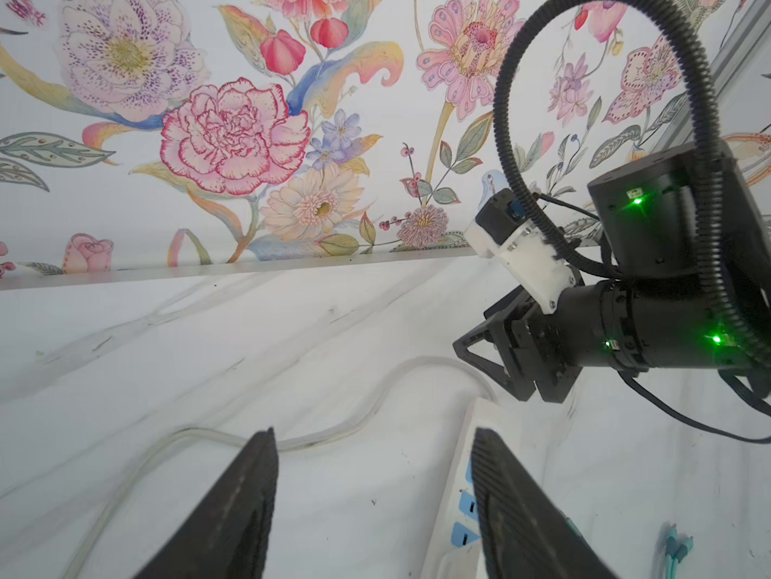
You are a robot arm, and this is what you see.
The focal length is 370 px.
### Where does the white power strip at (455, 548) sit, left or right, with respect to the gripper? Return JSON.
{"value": "right"}

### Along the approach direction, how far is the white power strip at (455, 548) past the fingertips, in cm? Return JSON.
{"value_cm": 9.9}

